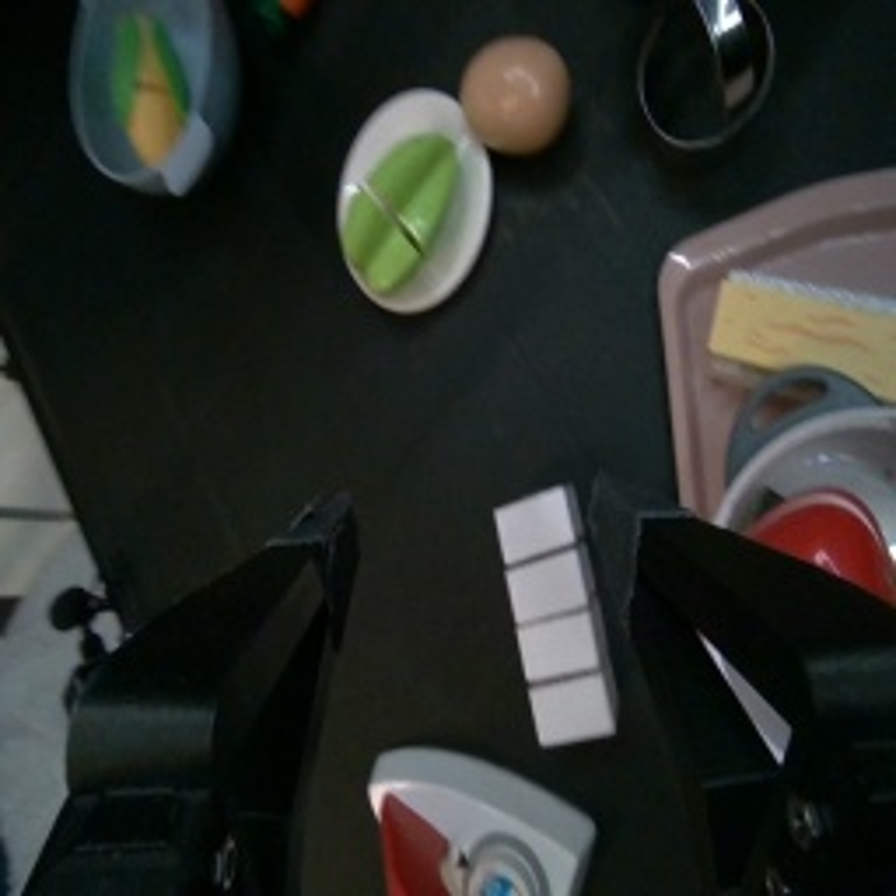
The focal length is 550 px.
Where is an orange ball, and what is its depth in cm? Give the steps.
Location: (519, 92)
Endpoints: (460, 96), (568, 96)
Apparent size = 568 - 460 = 108 px
Real size ≈ 6.2 cm
Distance from the camera = focal length · real size / apparent size = 550 · 6.2 / 108 = 31.6 cm
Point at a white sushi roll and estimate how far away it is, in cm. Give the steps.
Location: (561, 624)
Endpoints: (516, 624), (598, 608)
Apparent size = √((598 - 516)² + (624 - 608)²) = 84 px
Real size ≈ 4.1 cm
Distance from the camera = focal length · real size / apparent size = 550 · 4.1 / 84 = 26.8 cm
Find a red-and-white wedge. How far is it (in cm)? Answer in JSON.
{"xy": [491, 841], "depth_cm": 28.7}
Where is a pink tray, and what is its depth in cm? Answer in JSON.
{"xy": [785, 253], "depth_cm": 27.5}
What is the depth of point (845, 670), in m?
0.072
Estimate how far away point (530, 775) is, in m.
0.306
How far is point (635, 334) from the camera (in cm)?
30.0
